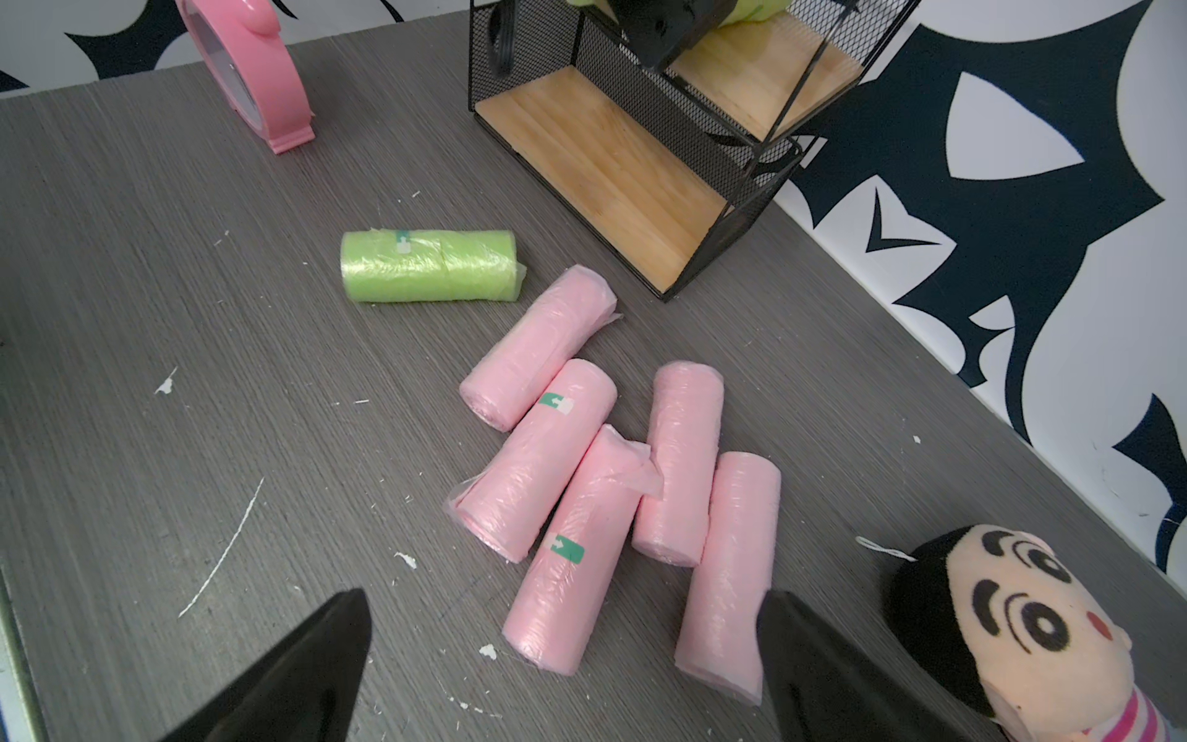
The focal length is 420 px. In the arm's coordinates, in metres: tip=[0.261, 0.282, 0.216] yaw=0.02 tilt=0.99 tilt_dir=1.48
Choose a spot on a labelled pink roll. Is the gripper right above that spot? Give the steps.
Labelled pink roll: pixel (562, 591)
Where the gripper would land: (523, 621)
Error right in the image ≈ 0.021 m
Error up in the image ≈ 0.015 m
Image right, in the arm's axes = (cos(yaw), sin(yaw)) = (cos(0.02), sin(0.02)) = (1.000, 0.020)
Image up, in the arm's axes = (-sin(yaw), cos(yaw)) = (-0.020, 1.000)
Move = error right × image right + error up × image up = 0.021 × (1.000, 0.020) + 0.015 × (-0.020, 1.000) = (0.021, 0.015) m
New position = tip + move = (0.261, 0.282) + (0.021, 0.015) = (0.282, 0.297) m
Distance to move = √(0.021² + 0.015²) = 0.026 m
Lined up (within 0.02 m)? 0.026 ≥ 0.02, so no
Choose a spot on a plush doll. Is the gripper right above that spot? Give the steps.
Plush doll: pixel (991, 614)
Where the gripper would land: (523, 621)
Error right in the image ≈ 0.278 m
Error up in the image ≈ 0.006 m
Image right, in the arm's axes = (cos(yaw), sin(yaw)) = (cos(0.02), sin(0.02)) = (1.000, 0.020)
Image up, in the arm's axes = (-sin(yaw), cos(yaw)) = (-0.020, 1.000)
Move = error right × image right + error up × image up = 0.278 × (1.000, 0.020) + 0.006 × (-0.020, 1.000) = (0.278, 0.012) m
New position = tip + move = (0.261, 0.282) + (0.278, 0.012) = (0.539, 0.294) m
Distance to move = √(0.278² + 0.012²) = 0.278 m
Lined up (within 0.02 m)? 0.278 ≥ 0.02, so no
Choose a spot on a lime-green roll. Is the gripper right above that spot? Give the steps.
Lime-green roll: pixel (397, 264)
Where the gripper would land: (523, 621)
Error right in the image ≈ -0.112 m
Error up in the image ≈ 0.220 m
Image right, in the arm's axes = (cos(yaw), sin(yaw)) = (cos(0.02), sin(0.02)) = (1.000, 0.020)
Image up, in the arm's axes = (-sin(yaw), cos(yaw)) = (-0.020, 1.000)
Move = error right × image right + error up × image up = -0.112 × (1.000, 0.020) + 0.220 × (-0.020, 1.000) = (-0.116, 0.218) m
New position = tip + move = (0.261, 0.282) + (-0.116, 0.218) = (0.145, 0.500) m
Distance to move = √((-0.116)² + 0.218²) = 0.247 m
Lined up (within 0.02 m)? 0.247 ≥ 0.02, so no
